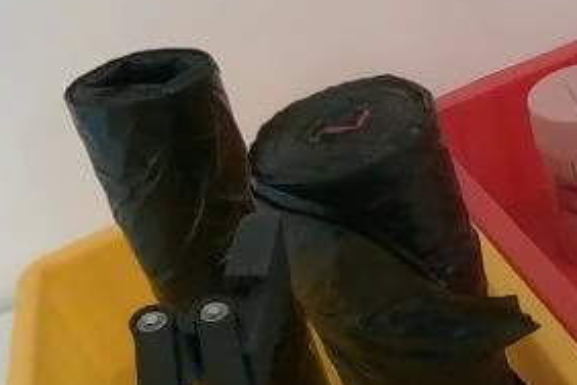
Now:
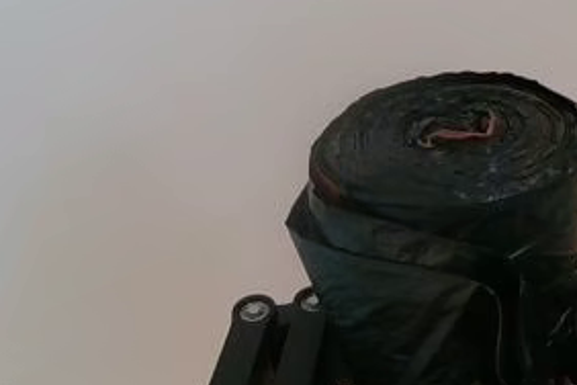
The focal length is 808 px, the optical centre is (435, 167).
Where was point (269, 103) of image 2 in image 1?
out of view
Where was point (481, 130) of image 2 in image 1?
moved
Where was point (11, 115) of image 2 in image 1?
out of view
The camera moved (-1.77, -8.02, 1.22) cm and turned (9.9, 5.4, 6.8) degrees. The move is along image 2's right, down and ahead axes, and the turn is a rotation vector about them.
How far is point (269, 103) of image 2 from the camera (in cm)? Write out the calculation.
Same point in image 1: out of view, so can't triangulate
Estimated depth: about 40.6 cm
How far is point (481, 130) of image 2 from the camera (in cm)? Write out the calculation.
Same point in image 1: it moved, so can't triangulate
Estimated depth: about 14.5 cm
